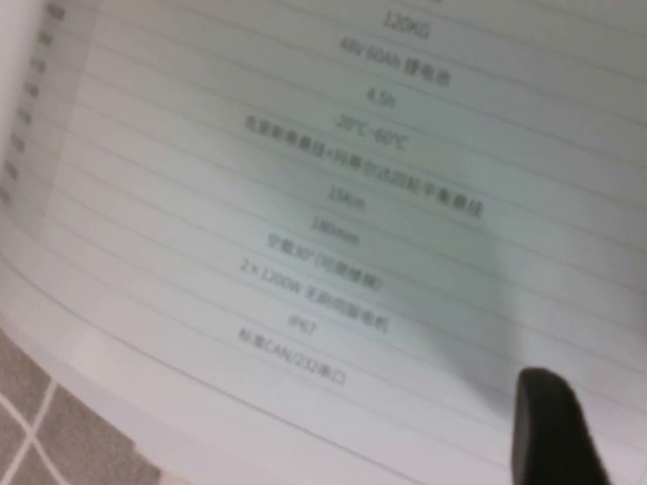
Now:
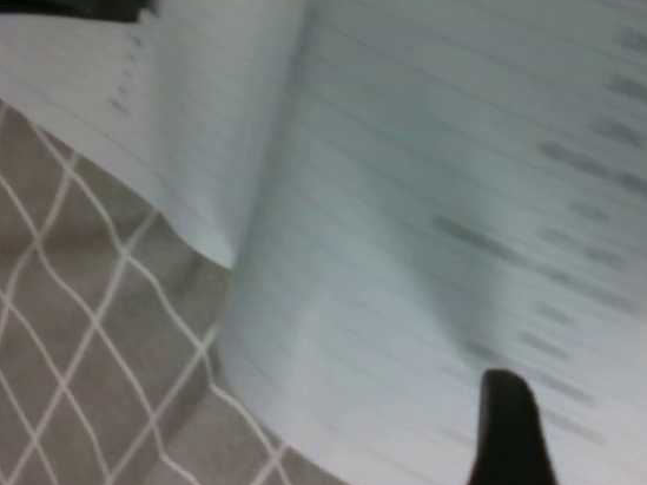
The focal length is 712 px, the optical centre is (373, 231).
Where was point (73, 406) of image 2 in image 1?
out of view
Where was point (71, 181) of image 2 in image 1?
out of view
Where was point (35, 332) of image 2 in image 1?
out of view
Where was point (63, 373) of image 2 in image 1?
out of view
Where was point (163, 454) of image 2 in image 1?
out of view
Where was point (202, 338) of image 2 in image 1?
out of view
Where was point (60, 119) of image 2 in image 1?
out of view
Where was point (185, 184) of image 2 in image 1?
out of view
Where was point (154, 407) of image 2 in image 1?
out of view
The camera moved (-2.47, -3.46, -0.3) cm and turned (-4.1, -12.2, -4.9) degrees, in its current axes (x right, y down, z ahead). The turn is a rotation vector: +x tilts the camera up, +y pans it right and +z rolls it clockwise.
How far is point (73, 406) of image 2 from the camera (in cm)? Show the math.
Same point in image 1: out of view, so can't triangulate
Depth by eye ≈ 30.0 cm
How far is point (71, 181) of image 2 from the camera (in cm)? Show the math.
Same point in image 1: out of view, so can't triangulate
Depth by eye ≈ 28.6 cm
